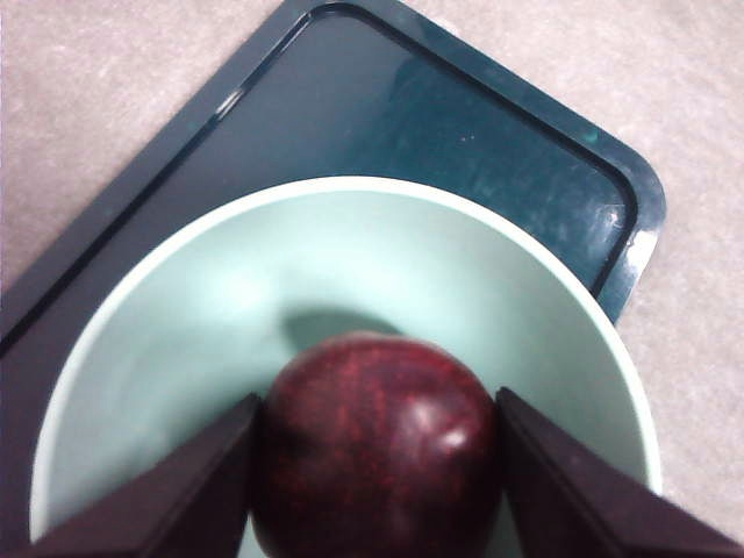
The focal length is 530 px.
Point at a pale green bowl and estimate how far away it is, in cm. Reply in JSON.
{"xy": [295, 264], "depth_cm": 14.5}
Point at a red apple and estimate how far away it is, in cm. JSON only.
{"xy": [376, 456], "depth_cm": 9.4}
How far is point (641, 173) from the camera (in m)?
0.197
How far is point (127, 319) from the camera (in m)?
0.112
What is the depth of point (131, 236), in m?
0.167
